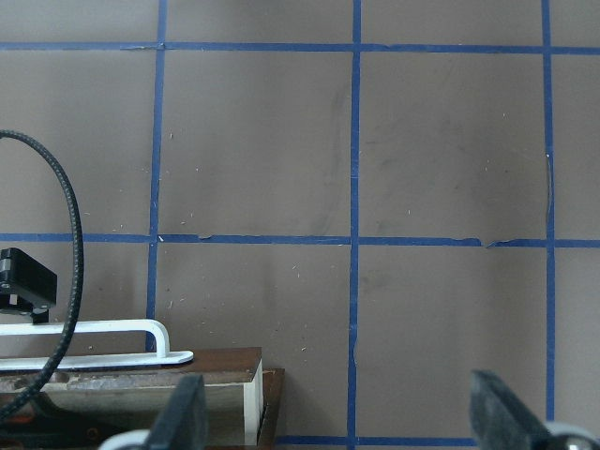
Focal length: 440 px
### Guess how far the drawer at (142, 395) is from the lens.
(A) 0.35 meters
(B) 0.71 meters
(A)

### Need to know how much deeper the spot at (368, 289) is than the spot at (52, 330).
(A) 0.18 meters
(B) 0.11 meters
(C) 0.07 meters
(B)

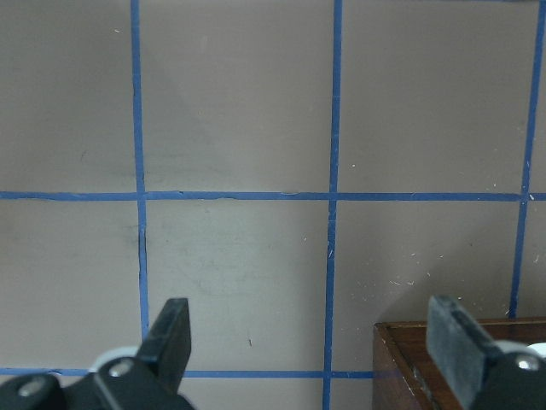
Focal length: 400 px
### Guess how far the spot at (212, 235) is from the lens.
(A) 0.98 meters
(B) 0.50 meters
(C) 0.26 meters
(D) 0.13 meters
(B)

